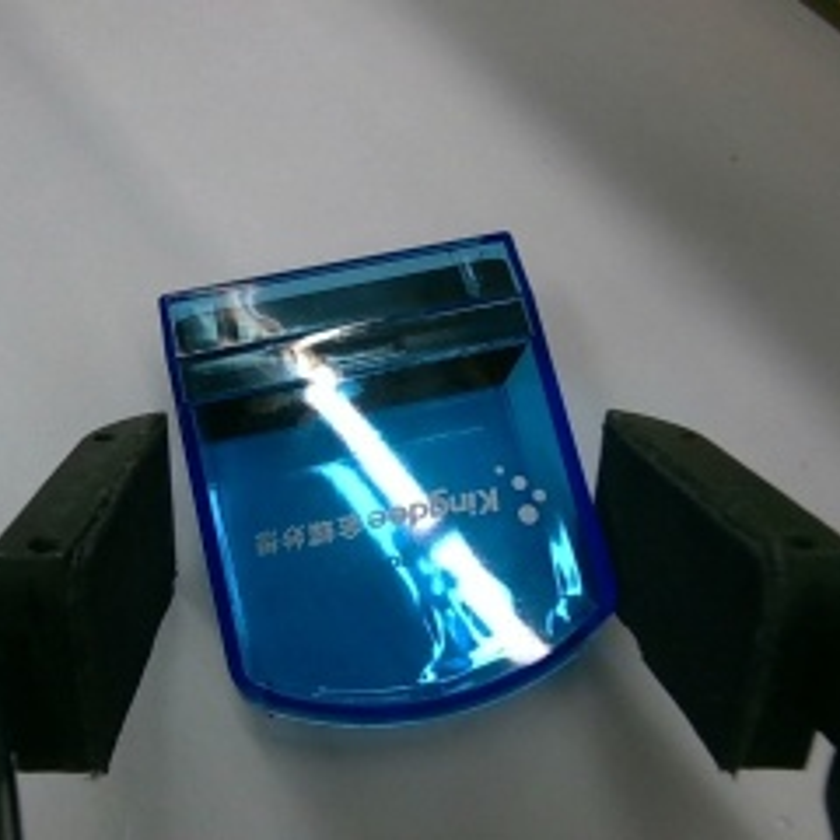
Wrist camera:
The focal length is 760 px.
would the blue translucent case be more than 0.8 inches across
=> Yes
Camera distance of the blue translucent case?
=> Close to 3.6 inches.
